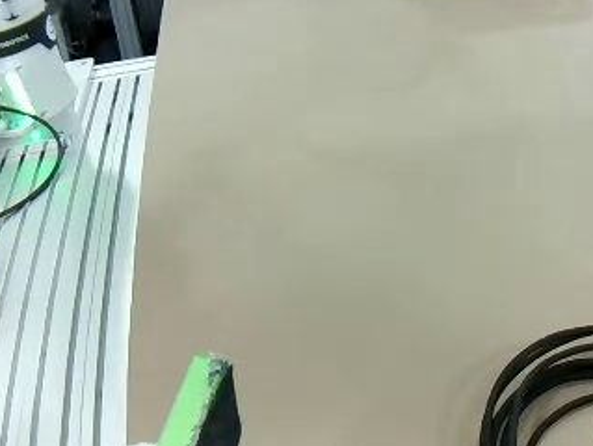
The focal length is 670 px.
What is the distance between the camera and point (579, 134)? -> 52.3 cm
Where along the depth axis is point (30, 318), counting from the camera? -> 63.7 cm
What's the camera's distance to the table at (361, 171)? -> 51.5 cm
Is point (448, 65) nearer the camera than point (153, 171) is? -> nope
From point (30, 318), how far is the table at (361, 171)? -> 36.5 cm
